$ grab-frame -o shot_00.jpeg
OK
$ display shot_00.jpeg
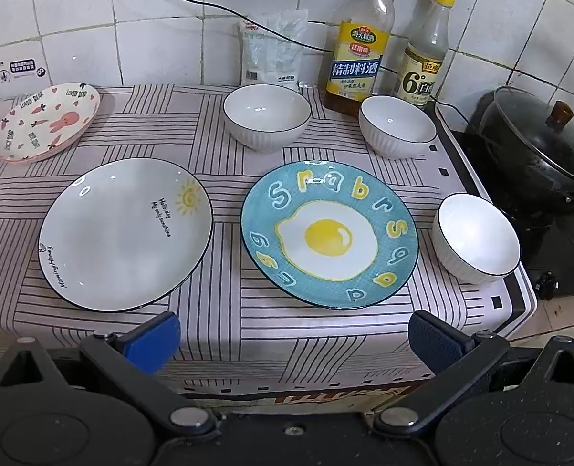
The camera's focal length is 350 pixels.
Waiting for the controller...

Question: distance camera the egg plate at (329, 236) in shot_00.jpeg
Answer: 0.405 m

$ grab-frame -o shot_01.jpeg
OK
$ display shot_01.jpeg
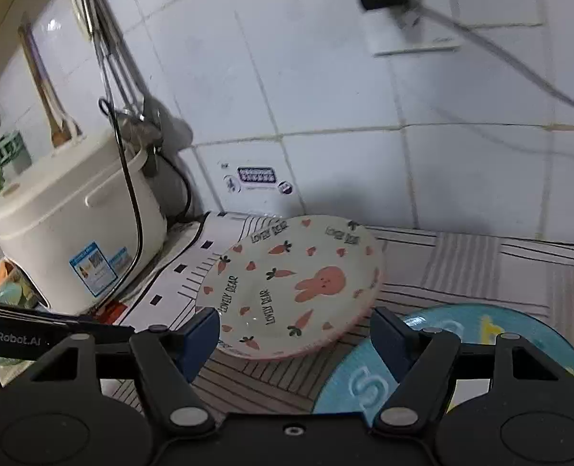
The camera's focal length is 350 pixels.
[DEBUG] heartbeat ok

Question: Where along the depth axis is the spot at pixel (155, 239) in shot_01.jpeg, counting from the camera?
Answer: 0.516 m

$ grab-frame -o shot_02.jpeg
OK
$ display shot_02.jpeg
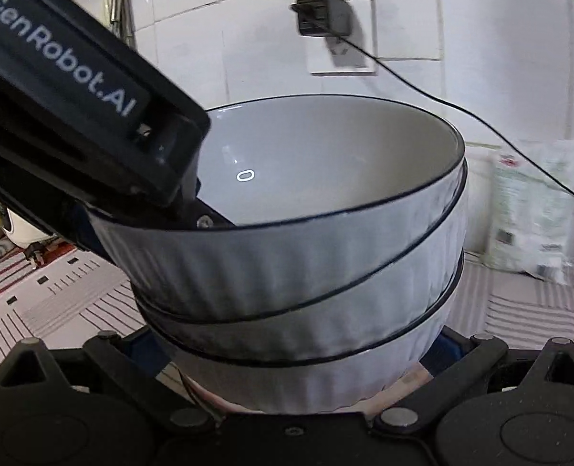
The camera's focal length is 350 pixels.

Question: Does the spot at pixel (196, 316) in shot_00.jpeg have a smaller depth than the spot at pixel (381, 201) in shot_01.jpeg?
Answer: Yes

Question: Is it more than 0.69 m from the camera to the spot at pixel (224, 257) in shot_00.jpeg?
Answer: No

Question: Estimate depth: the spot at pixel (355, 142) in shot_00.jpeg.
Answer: 0.527 m

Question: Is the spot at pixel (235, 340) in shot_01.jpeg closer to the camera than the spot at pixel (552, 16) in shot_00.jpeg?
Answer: Yes

